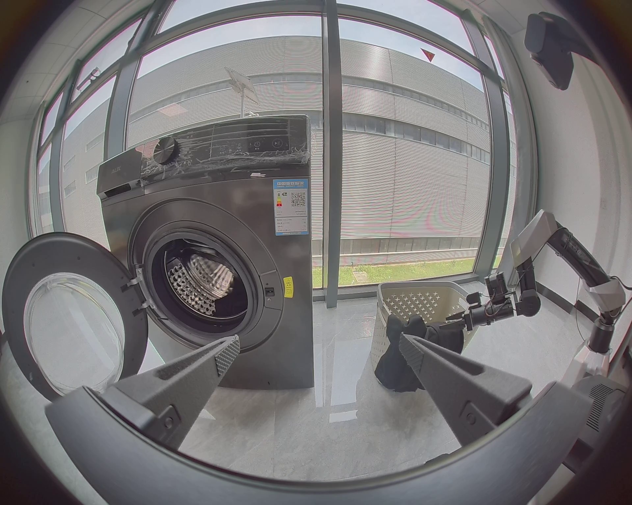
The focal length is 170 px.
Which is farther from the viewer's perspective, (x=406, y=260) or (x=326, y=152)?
(x=406, y=260)

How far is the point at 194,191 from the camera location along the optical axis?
0.287 m

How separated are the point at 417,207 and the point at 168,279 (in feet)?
4.381

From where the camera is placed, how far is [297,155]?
0.280 metres

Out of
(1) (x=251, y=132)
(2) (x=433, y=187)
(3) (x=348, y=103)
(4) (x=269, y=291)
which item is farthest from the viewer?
(2) (x=433, y=187)

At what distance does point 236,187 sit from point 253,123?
0.128m

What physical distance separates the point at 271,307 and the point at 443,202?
4.289 ft

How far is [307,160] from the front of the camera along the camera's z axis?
294 mm

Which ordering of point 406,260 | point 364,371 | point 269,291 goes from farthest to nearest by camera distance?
point 406,260 → point 364,371 → point 269,291

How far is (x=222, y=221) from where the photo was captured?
319 millimetres

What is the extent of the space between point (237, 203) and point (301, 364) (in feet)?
1.612

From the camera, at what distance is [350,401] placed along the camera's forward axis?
496 mm

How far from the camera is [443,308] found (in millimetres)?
635

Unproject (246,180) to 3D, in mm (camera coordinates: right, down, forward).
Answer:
(-129, -133, 293)

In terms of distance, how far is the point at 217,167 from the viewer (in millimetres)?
272

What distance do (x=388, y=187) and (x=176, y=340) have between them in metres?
1.239

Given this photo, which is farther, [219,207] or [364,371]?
[364,371]

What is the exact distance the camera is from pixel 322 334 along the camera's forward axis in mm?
832

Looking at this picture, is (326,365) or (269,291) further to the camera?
(326,365)

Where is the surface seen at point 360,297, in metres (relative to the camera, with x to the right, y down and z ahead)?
(0.309, 0.311, 1.140)

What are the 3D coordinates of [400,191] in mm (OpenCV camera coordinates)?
(528, -382, 970)

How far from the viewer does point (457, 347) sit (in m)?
0.389

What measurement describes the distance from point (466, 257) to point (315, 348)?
1.524 m
